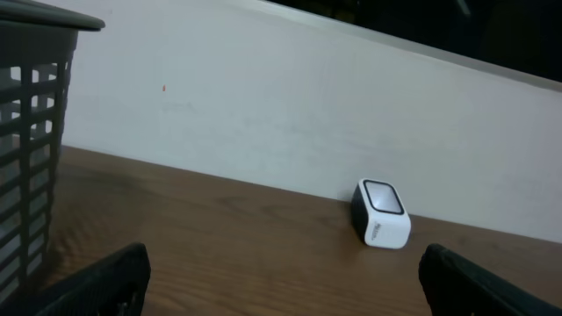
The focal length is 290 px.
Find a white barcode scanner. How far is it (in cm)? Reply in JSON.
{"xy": [379, 215], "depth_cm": 51.5}
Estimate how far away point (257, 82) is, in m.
0.571
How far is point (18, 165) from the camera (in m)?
0.216
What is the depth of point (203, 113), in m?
0.593
